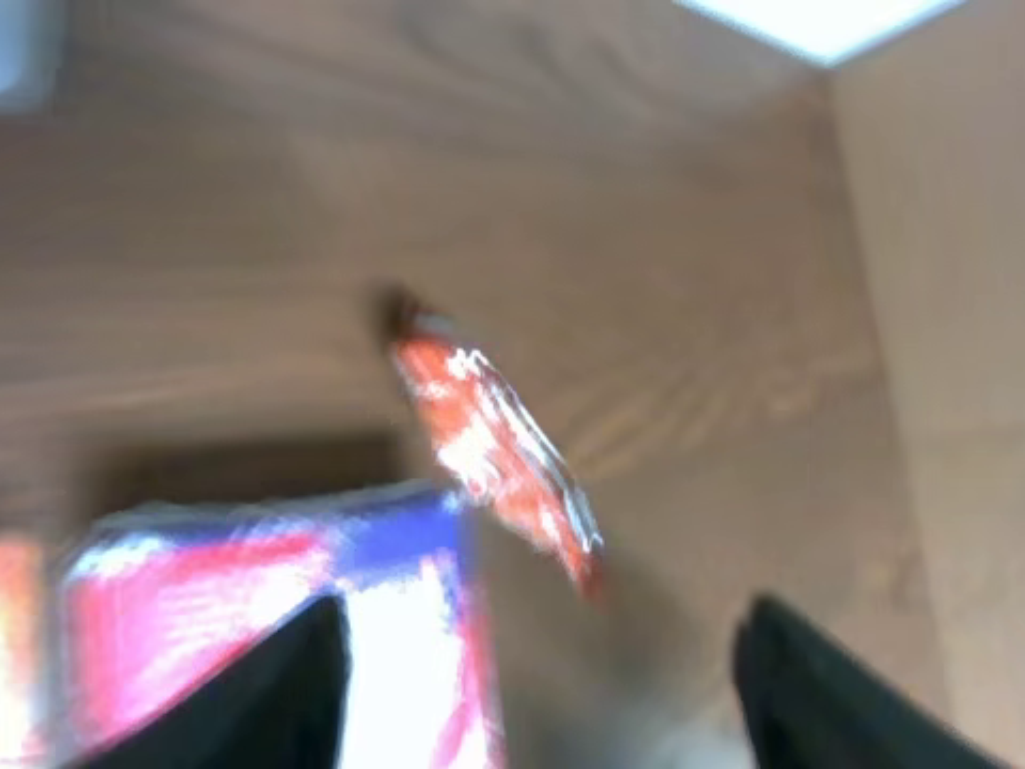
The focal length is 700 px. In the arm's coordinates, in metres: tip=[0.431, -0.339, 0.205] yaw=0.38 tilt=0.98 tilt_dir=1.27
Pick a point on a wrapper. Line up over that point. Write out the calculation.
Wrapper: pixel (188, 575)
Spot straight below the gripper: (176, 588)
Offset right in the picture ≈ 0.003 m
Offset up in the picture ≈ 0.004 m
Picture right, in the arm's axes = (cos(yaw), sin(yaw)) = (cos(0.38), sin(0.38)) = (0.929, 0.371)
Picture up, in the arm's axes = (-sin(yaw), cos(yaw)) = (-0.371, 0.929)
Move = offset right × picture right + offset up × picture up = 0.003 × (0.929, 0.371) + 0.004 × (-0.371, 0.929) = (0.001, 0.005) m
New position = tip + move = (0.431, -0.339) + (0.001, 0.005) = (0.432, -0.334) m
Distance to move = √(0.001² + 0.005²) = 0.005 m
Lined up before moving (within 0.02 m)? 0.005 < 0.02, so yes
